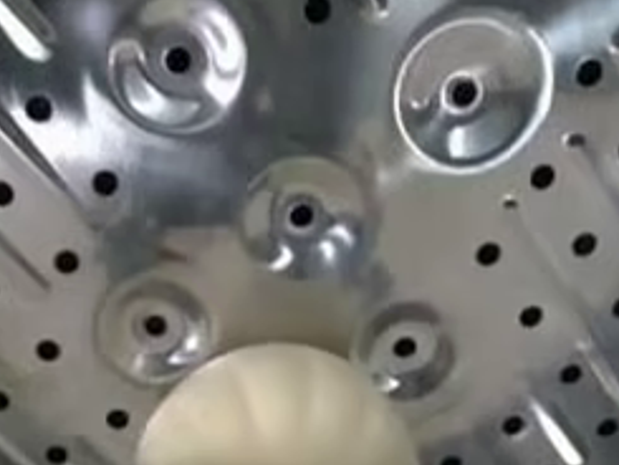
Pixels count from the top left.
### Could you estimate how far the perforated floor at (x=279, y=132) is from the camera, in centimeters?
21.6 centimeters.

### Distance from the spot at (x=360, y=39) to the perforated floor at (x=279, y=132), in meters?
0.030 meters.

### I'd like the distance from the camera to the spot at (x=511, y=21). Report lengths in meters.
0.212 meters.

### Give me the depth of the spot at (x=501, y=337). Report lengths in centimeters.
24.4 centimeters.

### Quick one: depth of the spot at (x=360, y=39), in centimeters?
21.0 centimeters.

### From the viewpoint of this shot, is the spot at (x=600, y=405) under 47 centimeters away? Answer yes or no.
Yes.

